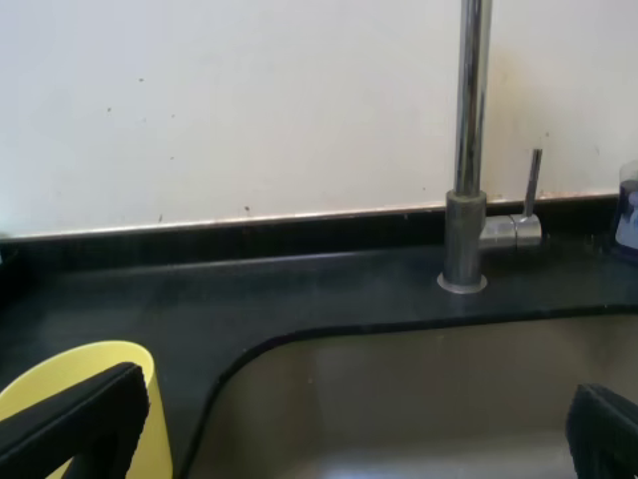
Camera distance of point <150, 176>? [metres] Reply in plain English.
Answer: The camera is separated from point <150, 176> by 0.491 m.
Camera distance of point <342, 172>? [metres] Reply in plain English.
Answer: Seen from the camera, point <342, 172> lies at a depth of 0.485 m.
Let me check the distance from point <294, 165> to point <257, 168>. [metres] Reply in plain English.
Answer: In the real scene, point <294, 165> and point <257, 168> are separated by 0.041 m, point to point.
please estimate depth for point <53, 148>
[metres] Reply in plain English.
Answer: Judging by eye, point <53, 148> is 0.482 m from the camera.
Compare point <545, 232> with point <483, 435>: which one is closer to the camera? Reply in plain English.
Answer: Of point <545, 232> and point <483, 435>, the camera is closer to point <483, 435>.
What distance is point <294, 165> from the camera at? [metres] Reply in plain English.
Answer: Judging by eye, point <294, 165> is 0.484 m from the camera.
